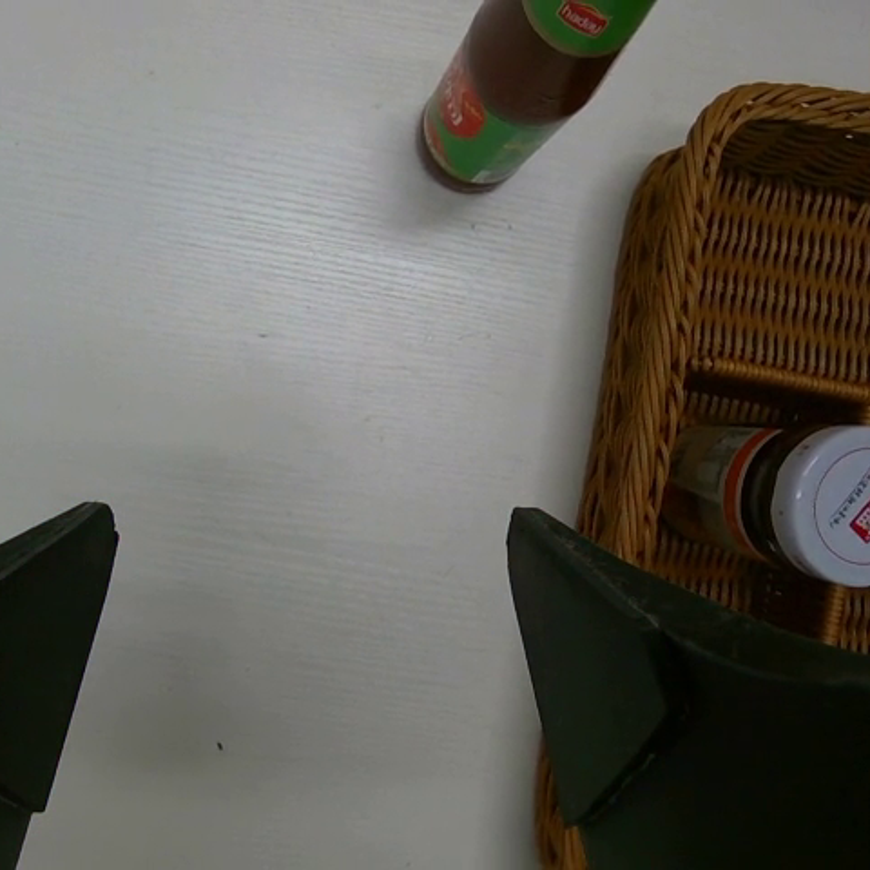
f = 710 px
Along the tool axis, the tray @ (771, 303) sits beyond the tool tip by 203 millimetres.
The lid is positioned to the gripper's right.
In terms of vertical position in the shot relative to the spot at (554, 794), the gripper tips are further up.
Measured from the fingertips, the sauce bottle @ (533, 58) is 180 millimetres away.
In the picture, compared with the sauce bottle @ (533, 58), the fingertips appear lower.
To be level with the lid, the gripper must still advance 72 millimetres.
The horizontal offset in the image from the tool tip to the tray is 228 millimetres right.
